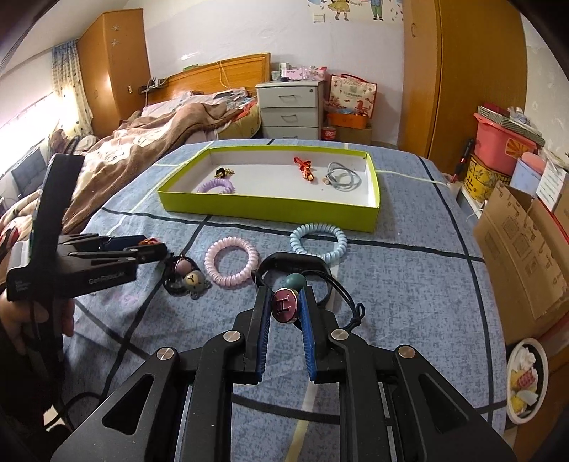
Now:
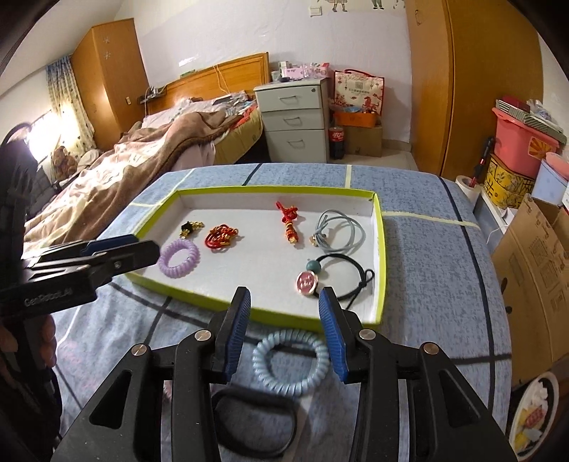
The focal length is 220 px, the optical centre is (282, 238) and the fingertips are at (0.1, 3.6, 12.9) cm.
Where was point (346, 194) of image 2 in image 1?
[346, 153]
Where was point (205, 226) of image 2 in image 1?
[234, 174]
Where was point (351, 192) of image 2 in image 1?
[349, 152]
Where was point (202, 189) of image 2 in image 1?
[232, 147]
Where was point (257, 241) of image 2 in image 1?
[281, 180]
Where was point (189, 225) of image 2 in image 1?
[222, 170]
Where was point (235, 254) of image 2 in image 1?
[266, 188]
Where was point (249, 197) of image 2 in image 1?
[272, 153]
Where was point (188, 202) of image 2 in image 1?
[216, 158]
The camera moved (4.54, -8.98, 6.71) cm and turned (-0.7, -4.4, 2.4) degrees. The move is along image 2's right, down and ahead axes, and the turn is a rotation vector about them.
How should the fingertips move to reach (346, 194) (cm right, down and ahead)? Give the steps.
Same point in image 1: (346, 153)
Lens distortion: too large to triangulate
Depth ≈ 23.2 cm
Right of the camera ≈ 7.0 cm
Down from the camera ≈ -4.9 cm
Offset = (right, down, depth) - fingertips = (7.0, -4.9, 23.2) - (0.1, 3.6, 12.9) = (6.9, -8.5, 10.3) cm
Between the fingers? no
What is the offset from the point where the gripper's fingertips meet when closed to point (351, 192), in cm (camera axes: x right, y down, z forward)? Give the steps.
Same point in image 1: (349, 152)
Lens distortion: too large to triangulate
Depth ≈ 22.9 cm
Right of the camera ≈ 7.5 cm
Down from the camera ≈ -5.1 cm
Offset = (right, down, depth) - fingertips = (7.5, -5.1, 22.9) - (0.1, 3.6, 12.9) = (7.4, -8.7, 10.0) cm
Between the fingers? no
